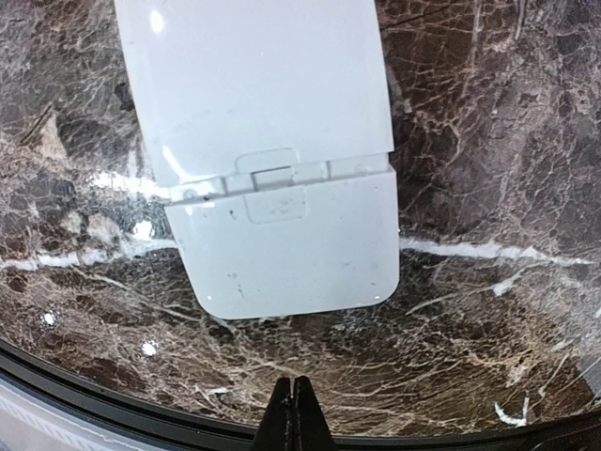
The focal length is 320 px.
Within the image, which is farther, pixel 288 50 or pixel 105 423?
pixel 105 423

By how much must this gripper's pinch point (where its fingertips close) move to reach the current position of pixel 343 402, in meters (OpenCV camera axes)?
(0.022, 0.025, 0.032)

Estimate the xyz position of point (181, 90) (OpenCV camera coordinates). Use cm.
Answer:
(-2.3, -2.8, 6.0)

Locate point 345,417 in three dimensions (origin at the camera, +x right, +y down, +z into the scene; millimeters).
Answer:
(25, 89, 131)

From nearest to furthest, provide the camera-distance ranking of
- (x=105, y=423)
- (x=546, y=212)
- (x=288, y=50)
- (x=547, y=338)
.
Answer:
(x=288, y=50), (x=546, y=212), (x=547, y=338), (x=105, y=423)

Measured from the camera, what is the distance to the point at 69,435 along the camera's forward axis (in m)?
0.171

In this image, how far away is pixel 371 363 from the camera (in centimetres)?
11.4

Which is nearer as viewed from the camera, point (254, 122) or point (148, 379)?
point (254, 122)

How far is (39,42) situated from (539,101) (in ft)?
0.504

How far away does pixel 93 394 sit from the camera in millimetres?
142

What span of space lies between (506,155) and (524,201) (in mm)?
18

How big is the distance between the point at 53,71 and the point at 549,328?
212 mm

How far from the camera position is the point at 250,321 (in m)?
0.107

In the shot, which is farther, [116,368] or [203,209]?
[116,368]

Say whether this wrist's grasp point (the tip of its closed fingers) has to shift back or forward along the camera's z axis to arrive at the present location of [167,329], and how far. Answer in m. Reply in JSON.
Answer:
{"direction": "forward", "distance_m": 0.018}

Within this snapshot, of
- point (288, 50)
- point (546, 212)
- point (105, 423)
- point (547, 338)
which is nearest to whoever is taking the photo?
point (288, 50)

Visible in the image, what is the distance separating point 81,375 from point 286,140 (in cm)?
16.4

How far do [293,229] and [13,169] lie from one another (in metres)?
0.107

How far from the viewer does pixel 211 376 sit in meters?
0.122

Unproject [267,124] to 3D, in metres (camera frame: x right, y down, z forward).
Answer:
(-0.005, -0.020, 0.062)

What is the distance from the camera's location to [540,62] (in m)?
0.065

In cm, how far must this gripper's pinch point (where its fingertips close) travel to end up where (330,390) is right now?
3.6

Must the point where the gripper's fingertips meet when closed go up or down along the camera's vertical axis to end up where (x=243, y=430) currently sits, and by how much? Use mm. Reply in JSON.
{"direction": "down", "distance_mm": 52}

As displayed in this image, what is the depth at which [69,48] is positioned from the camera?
70 millimetres

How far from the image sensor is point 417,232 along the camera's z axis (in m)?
0.090

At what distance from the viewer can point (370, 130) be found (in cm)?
6.1

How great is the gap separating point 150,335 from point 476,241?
123mm
